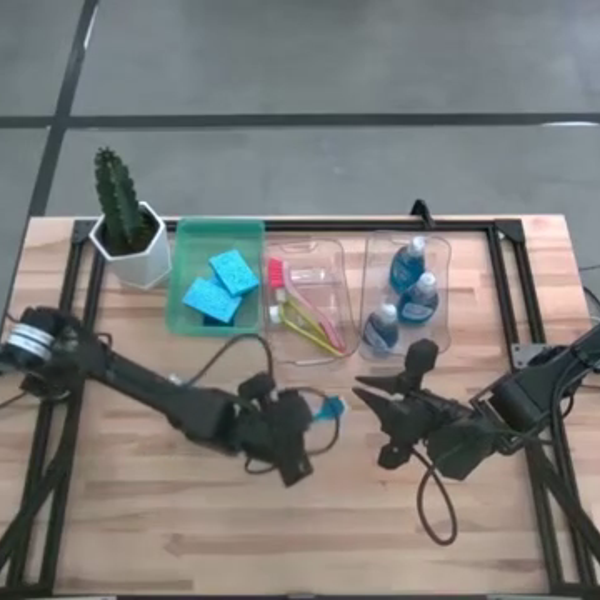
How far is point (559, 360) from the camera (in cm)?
65.9
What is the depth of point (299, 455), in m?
0.831
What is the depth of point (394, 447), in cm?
68.6
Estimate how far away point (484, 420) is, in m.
0.648
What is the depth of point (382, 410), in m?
0.756
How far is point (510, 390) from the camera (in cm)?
66.0
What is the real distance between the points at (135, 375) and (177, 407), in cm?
7.1
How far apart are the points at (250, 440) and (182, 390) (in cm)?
11.9
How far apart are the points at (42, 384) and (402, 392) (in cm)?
59.0
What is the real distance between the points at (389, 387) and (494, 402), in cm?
14.0
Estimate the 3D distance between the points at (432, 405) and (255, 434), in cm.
24.1
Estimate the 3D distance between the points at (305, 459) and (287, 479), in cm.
4.3
